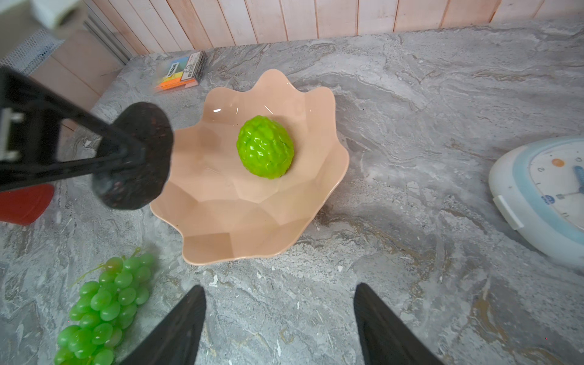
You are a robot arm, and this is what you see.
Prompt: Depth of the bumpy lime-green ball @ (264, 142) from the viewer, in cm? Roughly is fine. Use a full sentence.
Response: The depth of the bumpy lime-green ball @ (264, 142) is 24 centimetres.

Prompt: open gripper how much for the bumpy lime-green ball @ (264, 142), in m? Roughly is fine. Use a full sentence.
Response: The real-world width of the bumpy lime-green ball @ (264, 142) is close to 0.07 metres.

